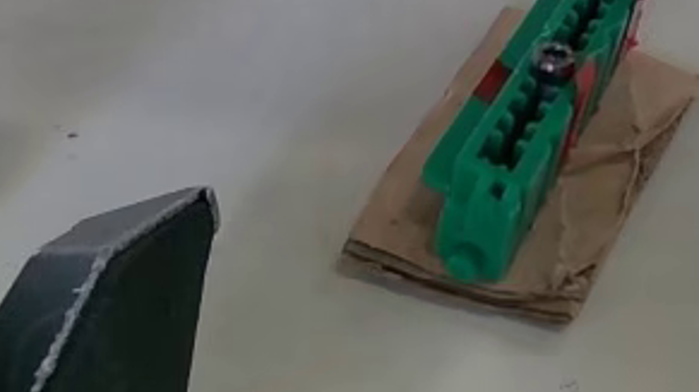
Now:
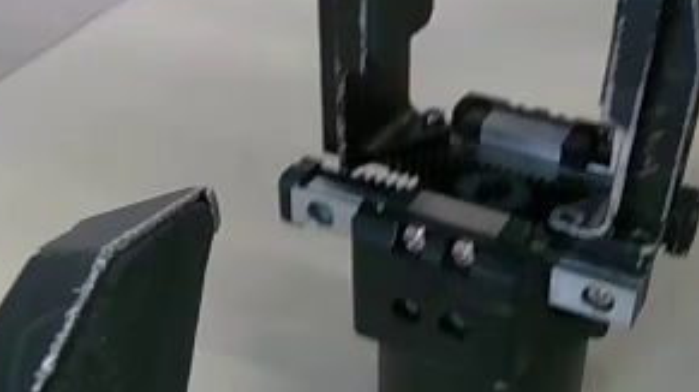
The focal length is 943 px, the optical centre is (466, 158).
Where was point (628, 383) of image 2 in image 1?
[31, 163]
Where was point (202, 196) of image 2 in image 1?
on the gripper
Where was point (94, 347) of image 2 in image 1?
on the gripper
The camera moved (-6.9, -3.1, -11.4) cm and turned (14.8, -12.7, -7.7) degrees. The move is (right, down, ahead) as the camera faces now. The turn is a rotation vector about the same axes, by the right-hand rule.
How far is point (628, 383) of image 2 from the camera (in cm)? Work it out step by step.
Match in image 1: (31, 163)
Lens distortion: small
Corrected for the turn = (31, 163) rotated by (-14.8, 12.7, 7.7) degrees = (244, 360)
Disparity in x = 244 - 628 = -384 px
Pixels from centre = 244 - 466 = -222 px
Depth = (focal length · move right - pixels from centre · move ahead) / disparity = (943 · (-6.9) - (-222) · (-11.4)) / (-384) = (-6506.7 - 2530.8) / (-384) = -9037.5 / (-384) = 23.5 cm
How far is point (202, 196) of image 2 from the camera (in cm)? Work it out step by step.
Match in image 1: it moves with the camera, so can't triangulate
Depth by eye ≈ 9.6 cm
